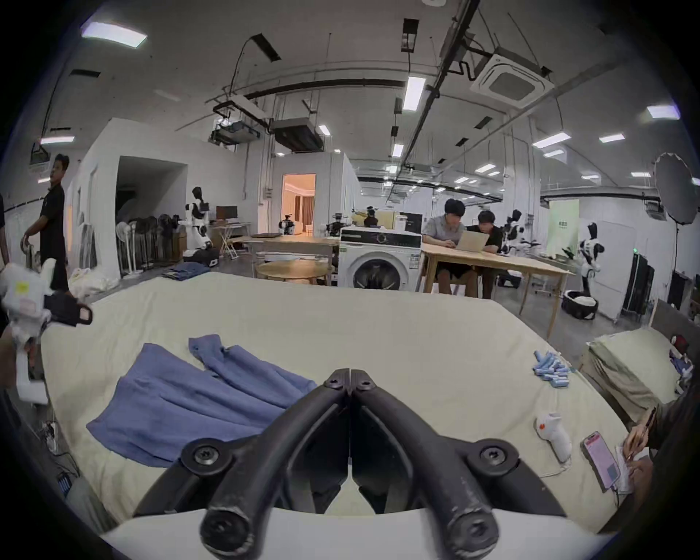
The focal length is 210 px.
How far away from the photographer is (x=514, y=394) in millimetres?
334

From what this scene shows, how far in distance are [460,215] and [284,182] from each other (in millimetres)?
5816

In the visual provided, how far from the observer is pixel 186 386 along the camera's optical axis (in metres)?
0.299

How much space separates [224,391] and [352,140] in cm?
893.9

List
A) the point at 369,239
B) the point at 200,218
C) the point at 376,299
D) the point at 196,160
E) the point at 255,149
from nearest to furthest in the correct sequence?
the point at 376,299 < the point at 369,239 < the point at 200,218 < the point at 196,160 < the point at 255,149

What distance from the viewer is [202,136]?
3821 mm

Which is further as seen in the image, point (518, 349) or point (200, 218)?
point (200, 218)

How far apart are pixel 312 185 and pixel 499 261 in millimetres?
6317

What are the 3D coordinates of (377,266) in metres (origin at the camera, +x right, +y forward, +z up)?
(0.206, 1.508, 0.098)

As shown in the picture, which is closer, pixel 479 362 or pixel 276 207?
pixel 479 362

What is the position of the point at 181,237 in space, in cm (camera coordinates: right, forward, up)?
(-389.6, 370.0, 98.5)

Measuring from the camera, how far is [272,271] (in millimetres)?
1798

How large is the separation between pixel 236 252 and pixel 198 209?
5.356 feet

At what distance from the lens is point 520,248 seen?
10.257 ft

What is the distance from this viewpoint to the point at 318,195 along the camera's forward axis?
19.915ft

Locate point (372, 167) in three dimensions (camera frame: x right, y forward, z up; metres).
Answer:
(0.909, 7.537, 4.530)

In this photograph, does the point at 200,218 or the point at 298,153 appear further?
the point at 298,153

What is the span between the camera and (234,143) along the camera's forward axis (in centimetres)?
479.8

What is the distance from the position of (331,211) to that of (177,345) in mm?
6210

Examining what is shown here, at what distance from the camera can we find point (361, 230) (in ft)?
4.707

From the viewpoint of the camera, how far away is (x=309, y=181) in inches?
245.79

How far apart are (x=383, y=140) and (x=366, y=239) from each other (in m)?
7.818

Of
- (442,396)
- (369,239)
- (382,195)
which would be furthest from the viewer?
(382,195)
